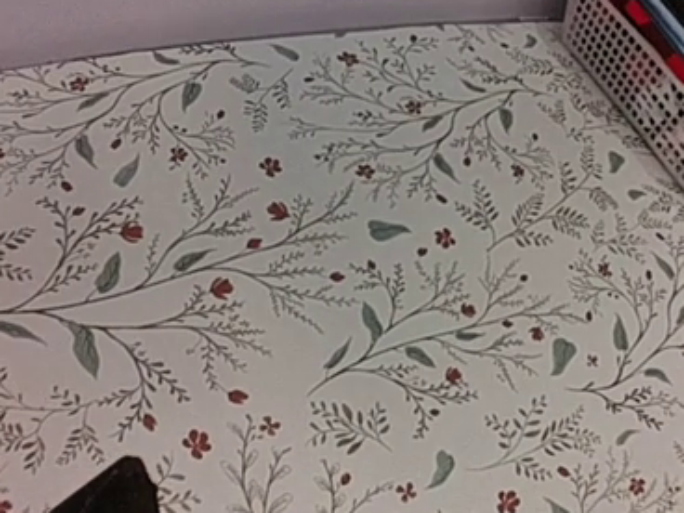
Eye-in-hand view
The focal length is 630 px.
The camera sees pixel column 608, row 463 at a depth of 0.408 metres.
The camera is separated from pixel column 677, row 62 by 0.476 metres.
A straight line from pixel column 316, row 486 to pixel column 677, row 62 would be 0.445 metres long.
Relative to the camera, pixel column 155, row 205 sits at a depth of 0.436 metres.
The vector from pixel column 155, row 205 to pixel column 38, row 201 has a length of 0.086 metres.
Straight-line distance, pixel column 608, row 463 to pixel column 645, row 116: 0.342 metres.
